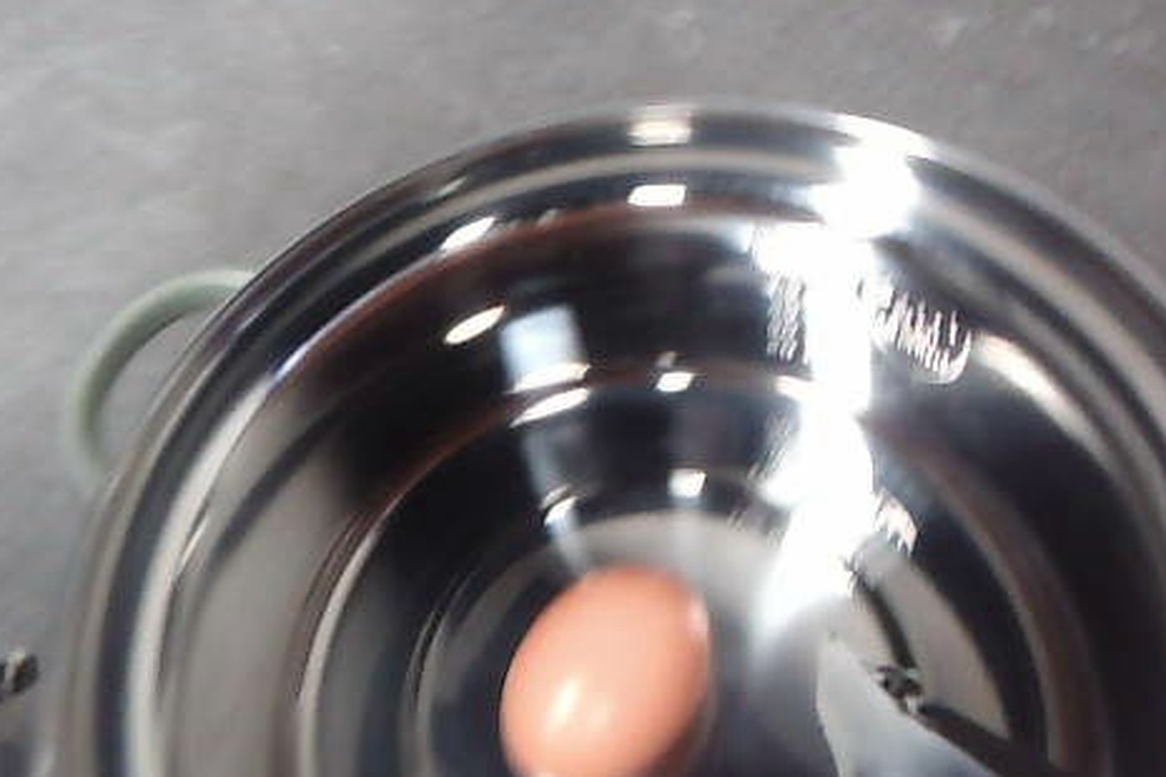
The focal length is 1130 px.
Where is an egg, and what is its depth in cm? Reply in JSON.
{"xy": [608, 677], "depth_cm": 25.5}
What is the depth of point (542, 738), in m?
0.261
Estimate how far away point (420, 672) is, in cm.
30.8
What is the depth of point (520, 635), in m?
0.315
